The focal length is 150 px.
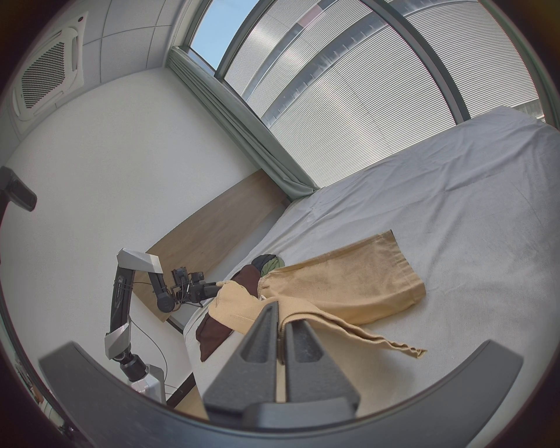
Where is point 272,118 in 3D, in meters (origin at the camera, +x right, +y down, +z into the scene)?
(-0.050, -0.961, 1.197)

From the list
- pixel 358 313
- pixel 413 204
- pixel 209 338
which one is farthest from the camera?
pixel 209 338

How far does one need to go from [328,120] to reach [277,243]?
0.99 meters

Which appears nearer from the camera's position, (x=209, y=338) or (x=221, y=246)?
(x=209, y=338)

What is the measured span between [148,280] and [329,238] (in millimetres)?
1066

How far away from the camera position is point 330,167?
3.995 ft

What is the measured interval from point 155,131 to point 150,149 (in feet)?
0.67

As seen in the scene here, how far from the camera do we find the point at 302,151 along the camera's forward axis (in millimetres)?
1250

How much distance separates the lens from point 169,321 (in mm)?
727

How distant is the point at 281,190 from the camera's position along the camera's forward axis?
1527mm

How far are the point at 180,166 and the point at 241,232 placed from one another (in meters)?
0.74

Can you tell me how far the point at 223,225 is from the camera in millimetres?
1120

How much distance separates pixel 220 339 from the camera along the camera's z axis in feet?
1.44

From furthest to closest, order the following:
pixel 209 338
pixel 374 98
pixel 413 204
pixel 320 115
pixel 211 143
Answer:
pixel 211 143, pixel 320 115, pixel 374 98, pixel 209 338, pixel 413 204

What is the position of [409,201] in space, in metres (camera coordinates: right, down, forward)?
(0.427, -0.077, 0.391)

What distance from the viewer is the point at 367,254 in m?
0.35

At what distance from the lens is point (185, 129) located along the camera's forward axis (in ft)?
3.67

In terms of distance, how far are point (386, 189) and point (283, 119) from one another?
1.07m

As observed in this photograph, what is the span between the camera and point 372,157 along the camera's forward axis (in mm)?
985

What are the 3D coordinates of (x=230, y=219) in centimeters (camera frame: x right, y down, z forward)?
(-37.9, -4.4, 116.5)

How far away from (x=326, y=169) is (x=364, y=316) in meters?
1.24

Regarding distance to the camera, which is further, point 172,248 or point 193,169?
point 193,169

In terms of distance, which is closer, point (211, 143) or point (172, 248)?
point (172, 248)
